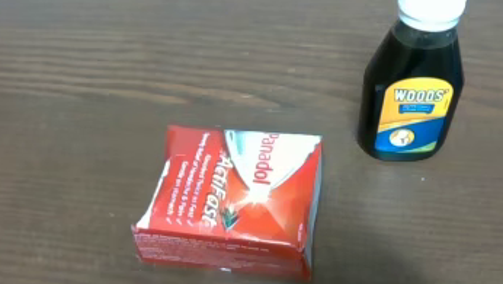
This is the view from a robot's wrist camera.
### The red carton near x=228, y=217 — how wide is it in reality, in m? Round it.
approximately 0.08 m

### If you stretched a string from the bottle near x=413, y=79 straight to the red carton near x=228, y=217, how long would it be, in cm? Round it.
approximately 11 cm

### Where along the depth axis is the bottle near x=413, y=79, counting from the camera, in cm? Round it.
approximately 23 cm

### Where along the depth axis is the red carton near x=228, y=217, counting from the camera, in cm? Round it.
approximately 22 cm

